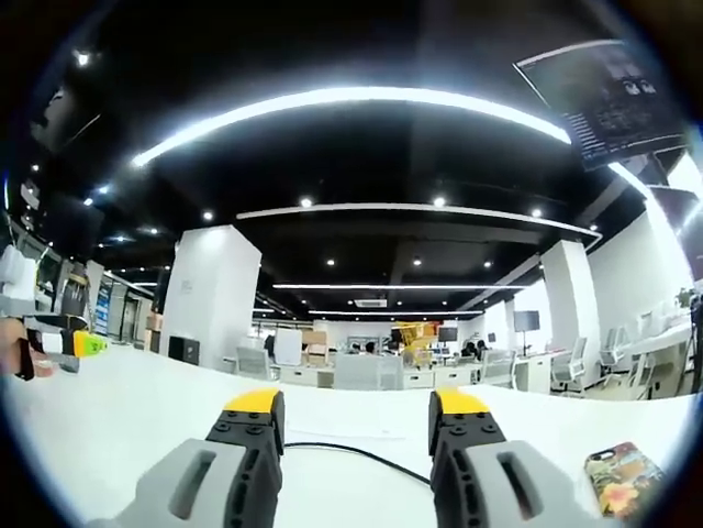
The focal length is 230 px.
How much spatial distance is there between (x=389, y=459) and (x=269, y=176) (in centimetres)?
312.3

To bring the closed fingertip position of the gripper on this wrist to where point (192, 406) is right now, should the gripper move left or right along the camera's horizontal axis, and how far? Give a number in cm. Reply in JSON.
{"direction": "left", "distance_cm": 37.4}

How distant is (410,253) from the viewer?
4455 mm

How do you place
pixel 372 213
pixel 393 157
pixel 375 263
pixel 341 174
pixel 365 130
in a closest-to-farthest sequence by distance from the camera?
pixel 365 130 < pixel 393 157 < pixel 341 174 < pixel 372 213 < pixel 375 263

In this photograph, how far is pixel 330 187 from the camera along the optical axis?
292.9 centimetres

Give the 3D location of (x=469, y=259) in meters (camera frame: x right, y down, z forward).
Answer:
(2.413, -0.433, 4.455)

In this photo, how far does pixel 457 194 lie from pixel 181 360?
403.0 cm

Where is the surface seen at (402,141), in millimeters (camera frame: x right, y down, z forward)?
(514, -1492, 2148)

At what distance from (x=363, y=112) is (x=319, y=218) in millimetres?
1862

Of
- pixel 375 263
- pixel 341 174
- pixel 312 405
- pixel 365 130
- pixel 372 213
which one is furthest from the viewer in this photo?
pixel 375 263

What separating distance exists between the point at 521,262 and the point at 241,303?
18.808ft

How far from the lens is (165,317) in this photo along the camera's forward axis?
8.099 ft

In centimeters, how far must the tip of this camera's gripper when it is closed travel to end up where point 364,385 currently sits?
139.9

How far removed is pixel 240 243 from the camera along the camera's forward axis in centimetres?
314.3

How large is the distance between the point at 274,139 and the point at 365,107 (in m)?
1.059

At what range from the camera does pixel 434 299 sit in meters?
5.696

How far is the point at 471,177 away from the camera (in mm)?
2480

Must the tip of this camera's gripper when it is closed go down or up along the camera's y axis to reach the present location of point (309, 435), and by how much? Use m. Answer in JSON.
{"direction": "down", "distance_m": 0.236}

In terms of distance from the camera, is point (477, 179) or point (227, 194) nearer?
point (477, 179)

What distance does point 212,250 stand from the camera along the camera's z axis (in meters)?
2.770

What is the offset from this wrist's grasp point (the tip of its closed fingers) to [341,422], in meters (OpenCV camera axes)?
(-0.043, 0.267, 0.323)

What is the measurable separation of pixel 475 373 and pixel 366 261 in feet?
10.497

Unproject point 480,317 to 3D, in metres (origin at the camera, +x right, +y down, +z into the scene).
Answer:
(3.512, 1.055, 5.757)

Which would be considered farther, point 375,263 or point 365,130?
point 375,263

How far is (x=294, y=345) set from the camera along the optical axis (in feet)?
7.809

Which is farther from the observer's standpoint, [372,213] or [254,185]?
[372,213]

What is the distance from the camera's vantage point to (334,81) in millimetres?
1479
